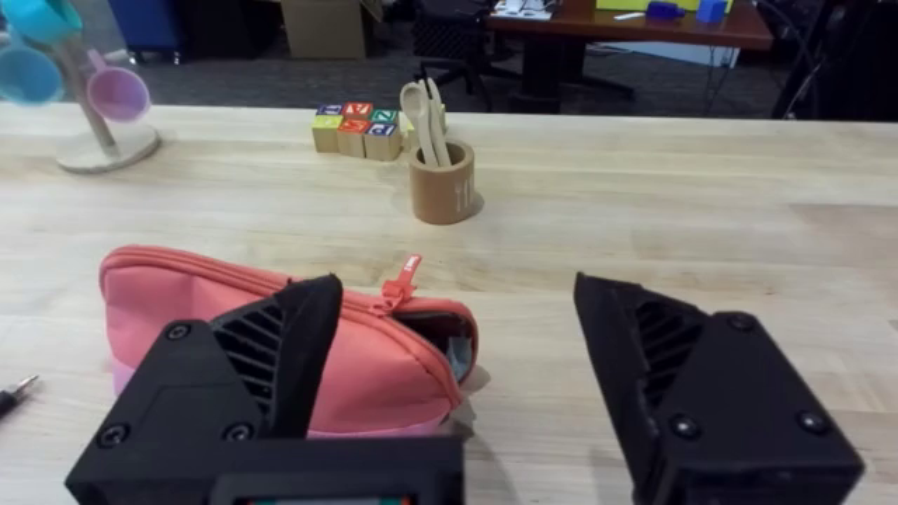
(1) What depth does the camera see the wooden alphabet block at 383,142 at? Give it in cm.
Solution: 53.9 cm
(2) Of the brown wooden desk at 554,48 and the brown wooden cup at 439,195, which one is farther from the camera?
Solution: the brown wooden desk
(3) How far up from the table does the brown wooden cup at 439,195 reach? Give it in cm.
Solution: 5.6 cm
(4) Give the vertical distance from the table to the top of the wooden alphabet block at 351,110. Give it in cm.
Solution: 3.0 cm
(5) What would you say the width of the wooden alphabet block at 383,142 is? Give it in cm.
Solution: 3.8 cm
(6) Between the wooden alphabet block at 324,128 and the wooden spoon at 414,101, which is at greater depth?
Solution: the wooden alphabet block
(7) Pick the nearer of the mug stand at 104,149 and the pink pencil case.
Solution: the pink pencil case
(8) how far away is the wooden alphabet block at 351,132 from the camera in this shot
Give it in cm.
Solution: 54.4 cm
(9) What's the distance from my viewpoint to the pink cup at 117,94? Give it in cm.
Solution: 54.3 cm
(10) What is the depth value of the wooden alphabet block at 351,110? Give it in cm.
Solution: 58.0 cm
